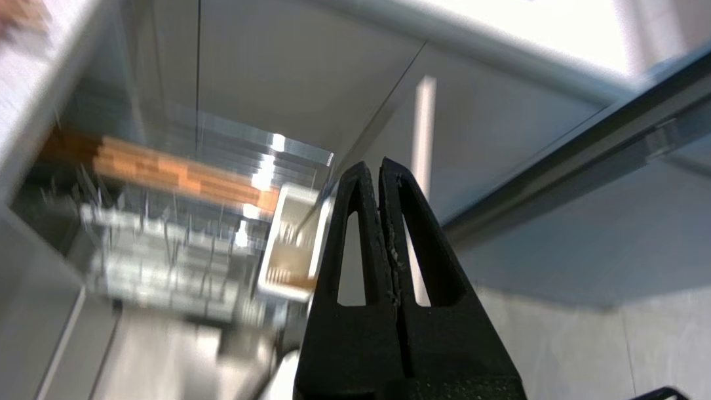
Range to the spot at pixel [559, 252]? (in millimeters) approx. 1058 millimeters
Find the depth of the spot at pixel [643, 181]. (in millimeters) approx. 757 millimeters
Is the spot at pixel [664, 190] more remote from the camera than the spot at pixel [16, 280]? yes
